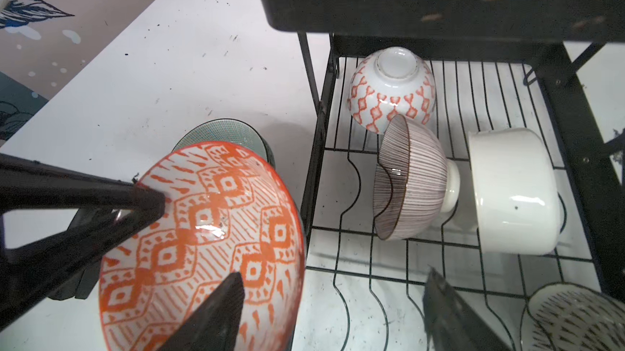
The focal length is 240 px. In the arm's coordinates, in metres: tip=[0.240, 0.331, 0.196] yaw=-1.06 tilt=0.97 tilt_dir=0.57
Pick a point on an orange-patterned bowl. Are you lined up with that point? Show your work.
Orange-patterned bowl: at (228, 227)
Where the gripper would land, going straight down: (345, 286)
Offset right in the picture ≈ -0.079 m
Offset up in the picture ≈ 0.034 m
Picture right, in the arm's axes = (cos(yaw), sin(yaw)) = (cos(-1.06), sin(-1.06)) = (0.489, -0.872)
Picture up, in the arm's axes = (-sin(yaw), cos(yaw)) = (0.872, 0.489)
Move = offset right × picture right + offset up × picture up = -0.079 × (0.489, -0.872) + 0.034 × (0.872, 0.489) = (-0.009, 0.086) m
Target = tip + move = (0.240, 0.331) + (-0.009, 0.086) = (0.231, 0.417) m
Distance to move = √((-0.009)² + 0.086²) = 0.086 m
Lined up (within 0.02 m)? 0.086 ≥ 0.02, so no
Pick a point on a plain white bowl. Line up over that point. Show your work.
Plain white bowl: at (514, 186)
Where the gripper would land, going straight down: (345, 286)
Offset right in the picture ≈ 0.133 m
Offset up in the picture ≈ 0.061 m
Picture right, in the arm's axes = (cos(yaw), sin(yaw)) = (cos(-1.06), sin(-1.06)) = (0.489, -0.872)
Picture up, in the arm's axes = (-sin(yaw), cos(yaw)) = (0.872, 0.489)
Move = offset right × picture right + offset up × picture up = 0.133 × (0.489, -0.872) + 0.061 × (0.872, 0.489) = (0.118, -0.086) m
Target = tip + move = (0.240, 0.331) + (0.118, -0.086) = (0.358, 0.245) m
Distance to move = √(0.118² + (-0.086)²) = 0.146 m
Lined up already (within 0.02 m)? 0.146 ≥ 0.02, so no
